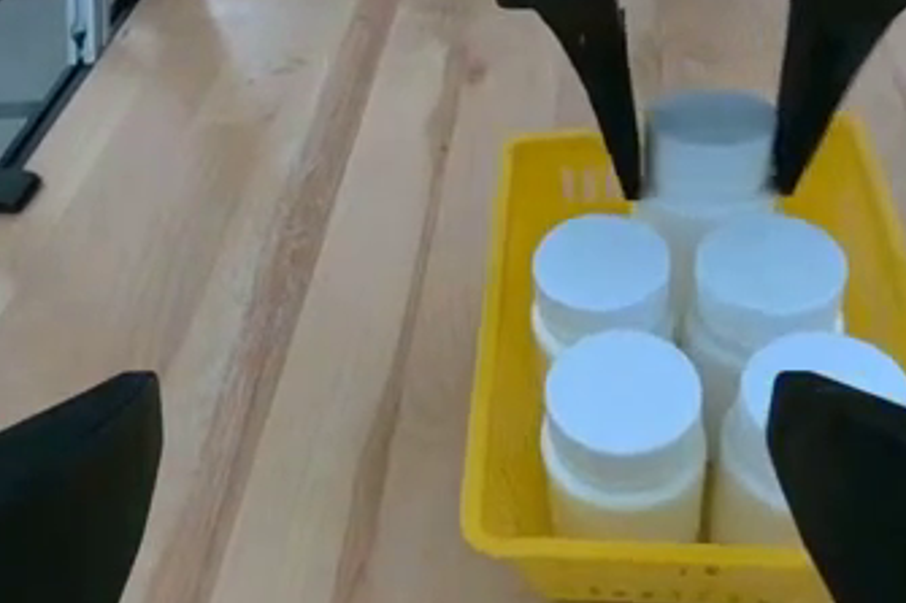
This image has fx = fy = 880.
Operator: Would a 60 mm slot accommodate the white cap @ (623, 390) widthwise?
Robot: yes
Operator: What's the length of the vector from the pill bottle @ (772, 263) to the yellow basket @ (555, 182) in mm?
Robot: 92 mm
